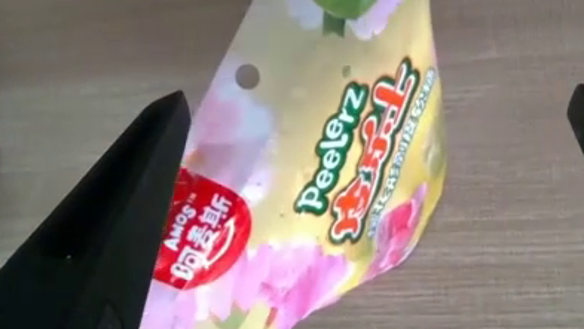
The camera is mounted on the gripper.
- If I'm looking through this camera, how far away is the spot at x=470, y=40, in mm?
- 314 mm
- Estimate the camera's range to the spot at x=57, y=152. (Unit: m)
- 0.389 m
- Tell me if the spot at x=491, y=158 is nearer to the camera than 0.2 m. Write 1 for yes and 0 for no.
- 0
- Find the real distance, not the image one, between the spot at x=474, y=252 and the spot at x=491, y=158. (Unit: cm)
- 6.2 cm
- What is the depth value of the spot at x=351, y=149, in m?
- 0.186 m
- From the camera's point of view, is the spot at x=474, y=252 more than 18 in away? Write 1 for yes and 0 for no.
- 0
